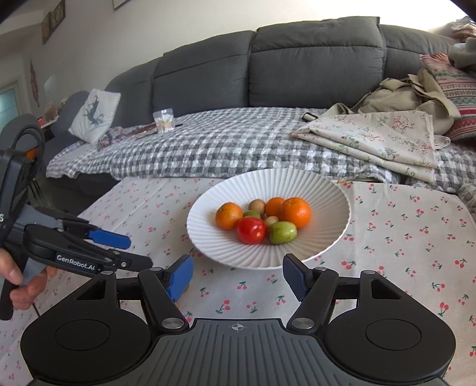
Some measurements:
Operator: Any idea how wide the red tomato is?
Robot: Roughly 0.037 m
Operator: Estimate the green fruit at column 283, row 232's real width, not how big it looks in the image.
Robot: Roughly 0.033 m
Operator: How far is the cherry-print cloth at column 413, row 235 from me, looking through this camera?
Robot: Roughly 0.225 m
